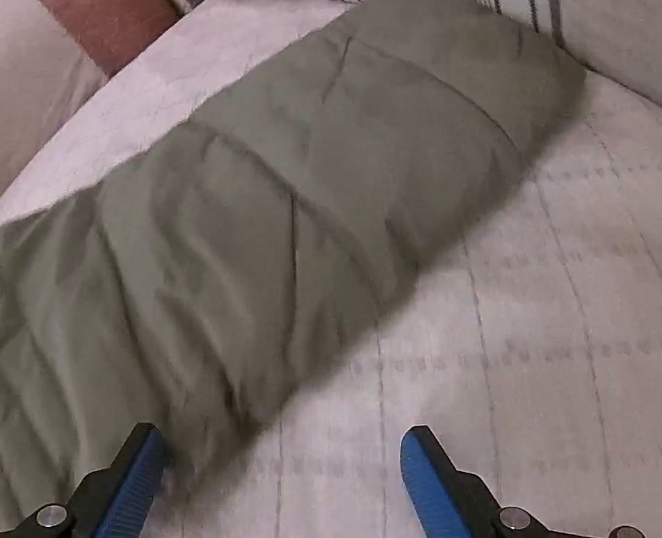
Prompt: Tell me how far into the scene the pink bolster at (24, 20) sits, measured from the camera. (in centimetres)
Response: Approx. 27.6cm

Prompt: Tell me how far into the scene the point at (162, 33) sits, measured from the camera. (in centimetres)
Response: Approx. 36.4cm

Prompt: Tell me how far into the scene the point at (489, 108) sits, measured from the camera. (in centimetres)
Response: Approx. 14.4cm

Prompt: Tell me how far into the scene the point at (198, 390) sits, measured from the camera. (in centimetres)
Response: Approx. 12.1cm

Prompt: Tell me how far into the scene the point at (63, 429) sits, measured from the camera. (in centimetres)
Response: Approx. 11.1cm

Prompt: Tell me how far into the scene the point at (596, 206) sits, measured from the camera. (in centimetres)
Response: Approx. 13.3cm

